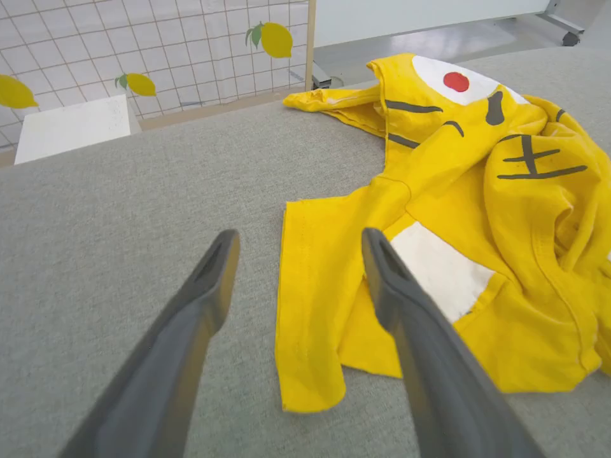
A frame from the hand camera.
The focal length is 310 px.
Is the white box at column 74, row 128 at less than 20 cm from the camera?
no
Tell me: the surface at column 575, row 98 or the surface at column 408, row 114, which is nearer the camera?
the surface at column 408, row 114
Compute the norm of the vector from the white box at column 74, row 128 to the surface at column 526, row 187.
roughly 75.8 cm
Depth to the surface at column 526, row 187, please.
roughly 20.2 cm
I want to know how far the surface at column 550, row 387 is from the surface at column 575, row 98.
roughly 33.2 cm
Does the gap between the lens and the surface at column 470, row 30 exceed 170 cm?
no
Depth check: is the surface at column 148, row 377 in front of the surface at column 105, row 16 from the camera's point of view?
yes
